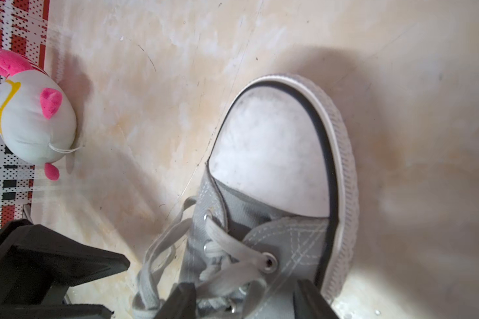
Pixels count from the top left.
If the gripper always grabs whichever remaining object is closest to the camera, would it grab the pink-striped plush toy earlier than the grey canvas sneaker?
no
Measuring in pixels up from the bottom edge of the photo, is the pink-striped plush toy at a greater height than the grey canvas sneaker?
yes
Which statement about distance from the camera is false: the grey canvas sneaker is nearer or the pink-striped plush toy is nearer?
the pink-striped plush toy is nearer
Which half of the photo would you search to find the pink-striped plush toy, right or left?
left
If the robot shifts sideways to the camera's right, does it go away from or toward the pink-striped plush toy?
away from
